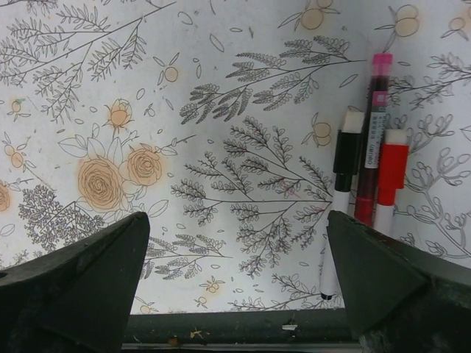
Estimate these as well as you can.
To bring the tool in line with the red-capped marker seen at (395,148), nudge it right.
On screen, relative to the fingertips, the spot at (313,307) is lower.
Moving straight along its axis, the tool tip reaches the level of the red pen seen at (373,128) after 1.8 in.
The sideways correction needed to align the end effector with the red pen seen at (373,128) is 2.8 in to the right.
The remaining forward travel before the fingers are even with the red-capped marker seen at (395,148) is 1.4 in.
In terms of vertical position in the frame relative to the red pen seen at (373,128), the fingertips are further down.
